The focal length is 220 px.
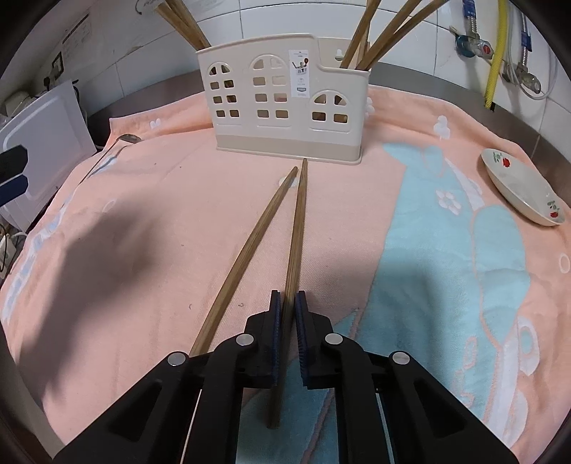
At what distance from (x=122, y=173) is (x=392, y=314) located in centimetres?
38.5

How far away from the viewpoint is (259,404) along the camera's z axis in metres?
0.091

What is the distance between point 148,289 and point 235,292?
0.071 m

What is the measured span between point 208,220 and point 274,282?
85 millimetres

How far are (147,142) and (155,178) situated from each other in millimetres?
177

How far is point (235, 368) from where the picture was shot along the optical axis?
63mm

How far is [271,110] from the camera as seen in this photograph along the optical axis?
205 millimetres

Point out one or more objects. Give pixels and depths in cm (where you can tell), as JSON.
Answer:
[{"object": "cream utensil holder", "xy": [286, 107], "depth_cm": 19.7}, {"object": "peach towel", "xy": [143, 221], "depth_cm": 18.7}, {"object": "small white dish", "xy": [521, 193]}]

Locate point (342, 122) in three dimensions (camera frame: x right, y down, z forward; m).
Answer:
(0.058, -0.123, 0.195)

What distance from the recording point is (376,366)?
68 mm

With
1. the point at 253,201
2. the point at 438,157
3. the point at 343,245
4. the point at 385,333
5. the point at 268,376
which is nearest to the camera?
the point at 268,376

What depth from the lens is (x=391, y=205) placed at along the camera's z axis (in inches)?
7.15

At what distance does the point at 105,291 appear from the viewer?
136mm

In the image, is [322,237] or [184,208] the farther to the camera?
[184,208]

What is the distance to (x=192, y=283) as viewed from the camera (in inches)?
5.53

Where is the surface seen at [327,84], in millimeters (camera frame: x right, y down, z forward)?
(40, -150, 166)

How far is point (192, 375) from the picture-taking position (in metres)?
0.063

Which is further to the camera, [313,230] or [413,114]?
[413,114]
